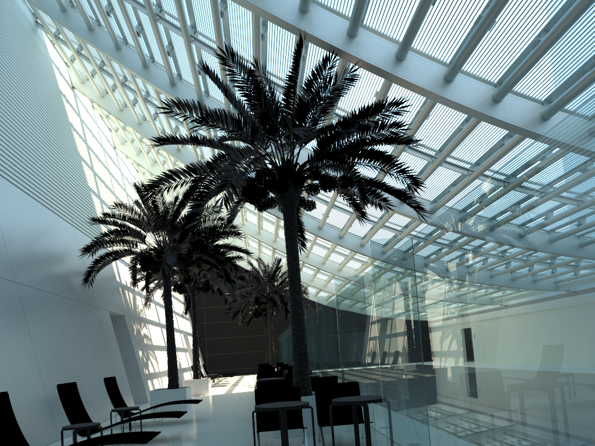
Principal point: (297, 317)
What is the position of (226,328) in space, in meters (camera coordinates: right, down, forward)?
(-5.52, 0.87, 39.26)

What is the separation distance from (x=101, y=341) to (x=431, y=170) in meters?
10.2

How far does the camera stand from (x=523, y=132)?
9.32 metres

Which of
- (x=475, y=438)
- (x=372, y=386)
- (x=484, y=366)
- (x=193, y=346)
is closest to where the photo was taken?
(x=484, y=366)

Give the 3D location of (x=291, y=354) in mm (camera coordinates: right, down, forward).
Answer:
(-274, 1678, 22765)

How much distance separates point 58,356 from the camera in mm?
11260

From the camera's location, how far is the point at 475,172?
12095mm

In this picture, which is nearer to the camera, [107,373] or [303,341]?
[303,341]

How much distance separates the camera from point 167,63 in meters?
13.9

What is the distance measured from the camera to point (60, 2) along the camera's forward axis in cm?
1452

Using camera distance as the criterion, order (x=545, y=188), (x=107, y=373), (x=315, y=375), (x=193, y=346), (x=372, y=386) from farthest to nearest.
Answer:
1. (x=193, y=346)
2. (x=107, y=373)
3. (x=315, y=375)
4. (x=372, y=386)
5. (x=545, y=188)

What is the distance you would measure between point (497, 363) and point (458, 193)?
10408 mm

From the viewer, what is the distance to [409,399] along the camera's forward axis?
5.80 meters

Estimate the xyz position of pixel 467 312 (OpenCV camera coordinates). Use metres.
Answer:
(1.52, -0.05, 4.52)

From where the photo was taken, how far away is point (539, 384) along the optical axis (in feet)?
11.2

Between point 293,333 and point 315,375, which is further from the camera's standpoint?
point 315,375

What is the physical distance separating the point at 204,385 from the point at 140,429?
9578 millimetres

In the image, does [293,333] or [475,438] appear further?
[293,333]

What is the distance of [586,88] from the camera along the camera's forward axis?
817 cm

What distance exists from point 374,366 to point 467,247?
4176 mm

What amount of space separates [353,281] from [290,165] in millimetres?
2397

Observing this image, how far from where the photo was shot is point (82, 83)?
20.9 meters

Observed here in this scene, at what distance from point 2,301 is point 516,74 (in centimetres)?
987
